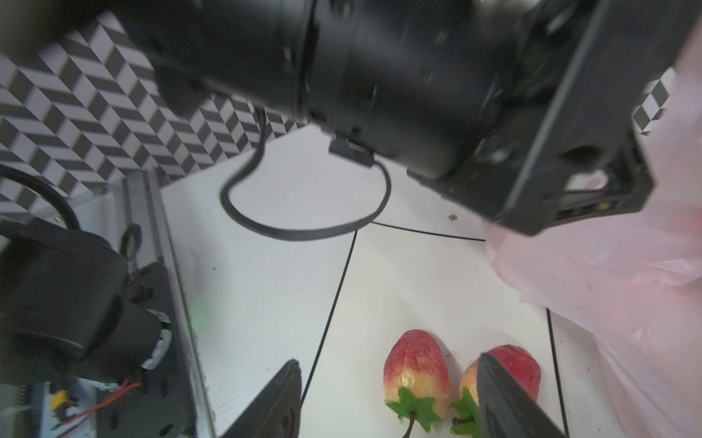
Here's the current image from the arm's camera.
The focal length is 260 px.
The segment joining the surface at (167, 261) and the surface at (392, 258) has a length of 11 inches.
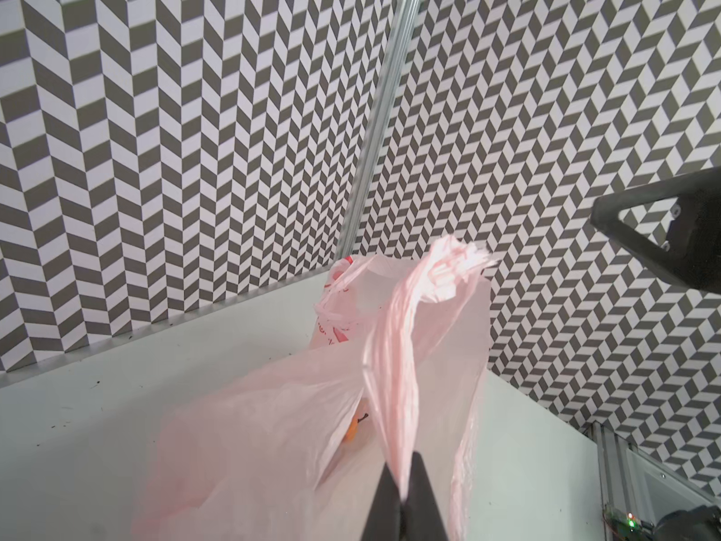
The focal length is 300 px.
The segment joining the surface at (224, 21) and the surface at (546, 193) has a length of 22 inches.
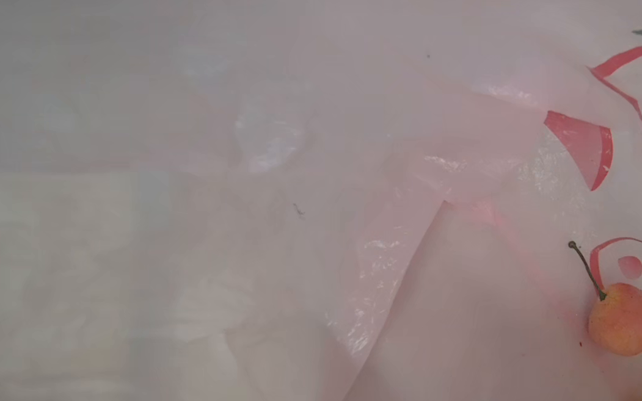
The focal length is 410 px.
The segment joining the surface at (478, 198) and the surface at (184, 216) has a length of 7 inches.
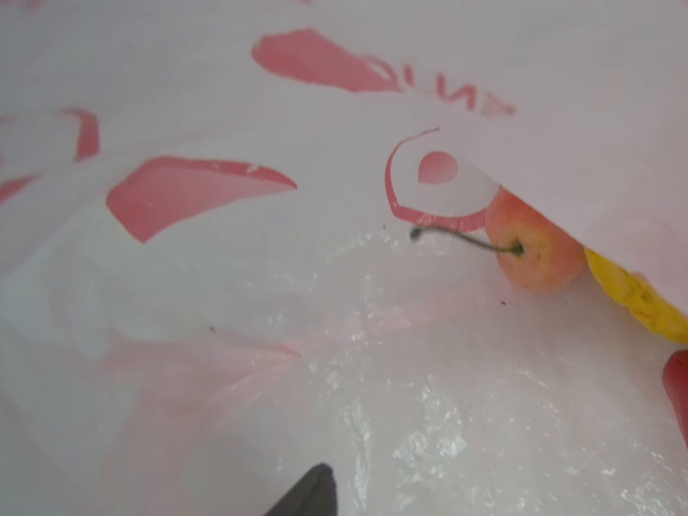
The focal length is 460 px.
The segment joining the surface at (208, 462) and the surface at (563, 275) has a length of 7 inches.
